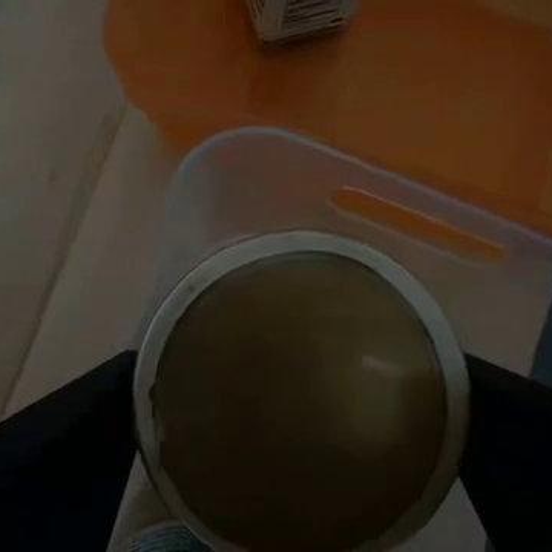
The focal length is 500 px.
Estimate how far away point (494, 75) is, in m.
0.22
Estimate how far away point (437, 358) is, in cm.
8.7
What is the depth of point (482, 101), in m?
0.22
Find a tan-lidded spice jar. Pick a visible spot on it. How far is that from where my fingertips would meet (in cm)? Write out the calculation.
Where the fingertips would meet: at (288, 367), depth ~ 11.0 cm
Tan-lidded spice jar: at (302, 390), depth ~ 8.7 cm
Ahead = object depth - fingertip depth = 8.7 - 11.0 = -2.3 cm
Right of the fingertips ~ 0.0 cm
Down from the fingertips ~ 0.0 cm
Total distance = sqrt(ahead**2 + right**2 + down**2) = sqrt((-2.3)**2 + 0.0**2 + 0.0**2) = 2.3 cm
